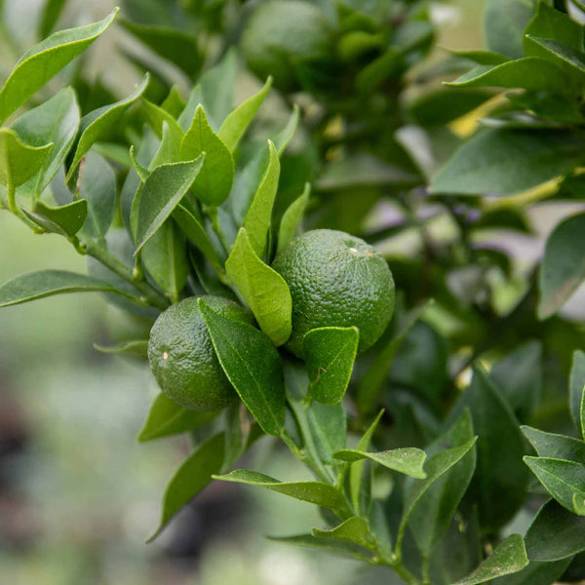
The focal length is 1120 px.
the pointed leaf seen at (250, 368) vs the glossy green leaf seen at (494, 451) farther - The glossy green leaf.
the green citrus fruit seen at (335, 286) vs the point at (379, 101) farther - The point at (379, 101).
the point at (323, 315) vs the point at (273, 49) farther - The point at (273, 49).
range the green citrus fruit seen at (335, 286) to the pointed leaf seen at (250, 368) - 3.8 cm.
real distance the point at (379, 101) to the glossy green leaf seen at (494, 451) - 19.8 cm.
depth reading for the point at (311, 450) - 37.1 cm.
